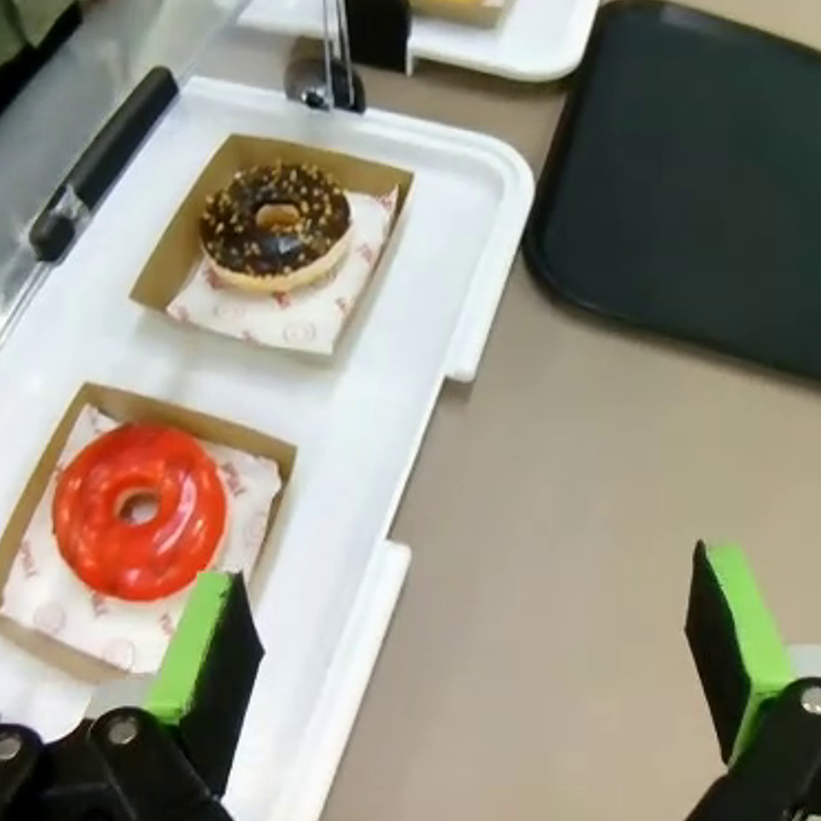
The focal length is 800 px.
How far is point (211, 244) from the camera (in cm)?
46.7
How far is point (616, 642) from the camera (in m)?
0.374
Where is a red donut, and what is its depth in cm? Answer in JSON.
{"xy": [131, 558], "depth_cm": 35.7}
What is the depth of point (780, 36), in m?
0.639
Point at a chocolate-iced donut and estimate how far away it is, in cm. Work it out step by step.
Location: (273, 226)
Opposite edges: (200, 226), (350, 226)
Span in pixels = 350 − 200 = 150 px
True span ≈ 9.2 cm
Distance from the camera = focal length × true span / span in pixels = 800 × 9.2 / 150 = 49.1 cm
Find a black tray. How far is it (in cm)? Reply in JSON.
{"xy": [715, 204], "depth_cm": 52.8}
